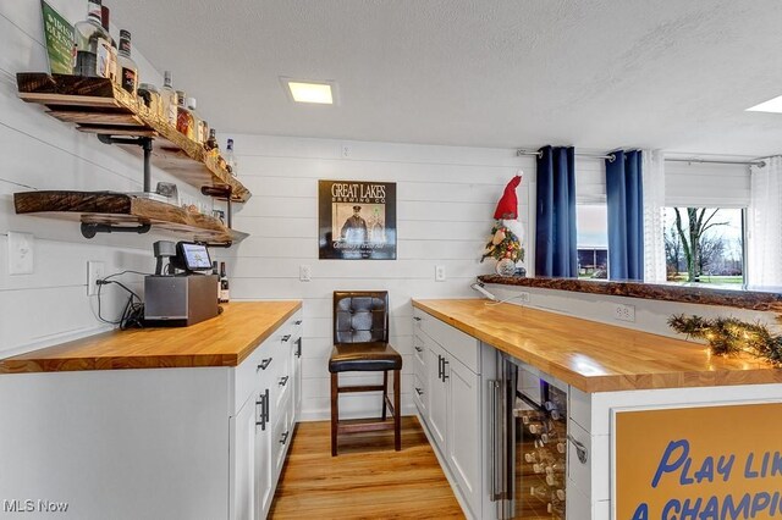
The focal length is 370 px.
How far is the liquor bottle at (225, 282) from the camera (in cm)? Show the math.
Edges: (224, 261), (224, 302)
Actual span ≈ 29.9 cm
Span in the image = 302 - 261 = 41 px
Depth = focal length * actual span / span in the image = 370 * 29.9 / 41 = 269.8 cm
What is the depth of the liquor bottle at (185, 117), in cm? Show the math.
Edges: (184, 93), (184, 135)
Actual span ≈ 20.1 cm
Span in the image = 135 - 93 = 42 px
Depth = focal length * actual span / span in the image = 370 * 20.1 / 42 = 177.1 cm
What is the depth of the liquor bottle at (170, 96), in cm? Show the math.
Edges: (167, 71), (174, 128)
Actual span ≈ 25.5 cm
Span in the image = sqrt((174 - 167)^2 + (128 - 71)^2) = 57 px
Depth = focal length * actual span / span in the image = 370 * 25.5 / 57 = 165.5 cm
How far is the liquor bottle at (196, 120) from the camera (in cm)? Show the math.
Edges: (193, 97), (196, 141)
Actual span ≈ 22.6 cm
Span in the image = sqrt((196 - 193)^2 + (141 - 97)^2) = 44 px
Depth = focal length * actual span / span in the image = 370 * 22.6 / 44 = 190.0 cm
